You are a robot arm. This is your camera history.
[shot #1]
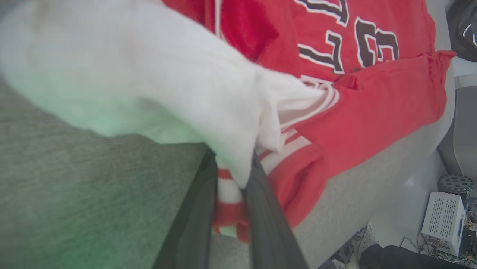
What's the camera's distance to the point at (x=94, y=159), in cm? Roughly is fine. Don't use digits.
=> Seven centimetres.
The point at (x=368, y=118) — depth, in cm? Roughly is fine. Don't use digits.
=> Fifteen centimetres.
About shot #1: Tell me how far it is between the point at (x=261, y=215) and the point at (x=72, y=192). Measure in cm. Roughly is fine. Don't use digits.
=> Seven centimetres.
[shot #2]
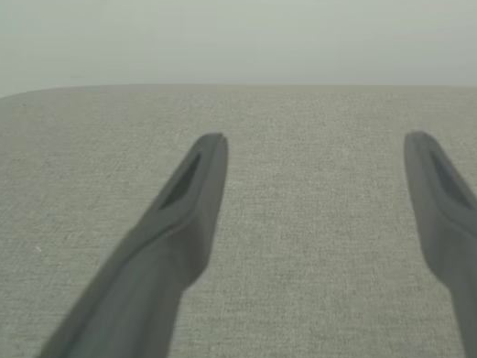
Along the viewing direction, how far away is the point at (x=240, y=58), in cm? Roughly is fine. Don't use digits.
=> Sixty-six centimetres.
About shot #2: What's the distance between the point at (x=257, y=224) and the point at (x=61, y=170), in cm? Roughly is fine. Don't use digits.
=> Seventeen centimetres.
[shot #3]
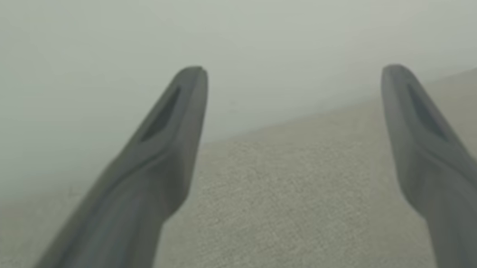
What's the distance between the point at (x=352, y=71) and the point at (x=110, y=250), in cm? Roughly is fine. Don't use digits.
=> Fifty-seven centimetres.
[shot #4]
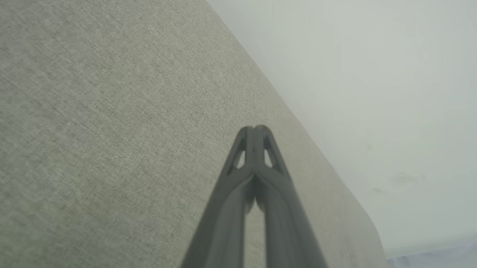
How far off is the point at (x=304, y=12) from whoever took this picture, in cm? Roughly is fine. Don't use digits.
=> Fifty-three centimetres.
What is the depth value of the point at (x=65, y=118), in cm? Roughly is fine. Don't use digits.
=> Sixteen centimetres.
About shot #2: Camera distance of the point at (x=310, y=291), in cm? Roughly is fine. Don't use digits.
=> Twenty-six centimetres.
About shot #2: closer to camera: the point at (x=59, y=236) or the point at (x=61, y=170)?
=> The point at (x=59, y=236).
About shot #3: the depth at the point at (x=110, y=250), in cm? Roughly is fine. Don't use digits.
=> Seven centimetres.
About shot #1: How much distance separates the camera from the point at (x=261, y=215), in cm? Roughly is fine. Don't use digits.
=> Six centimetres.
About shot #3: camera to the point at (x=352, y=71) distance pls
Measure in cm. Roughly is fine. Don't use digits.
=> Sixty-one centimetres.
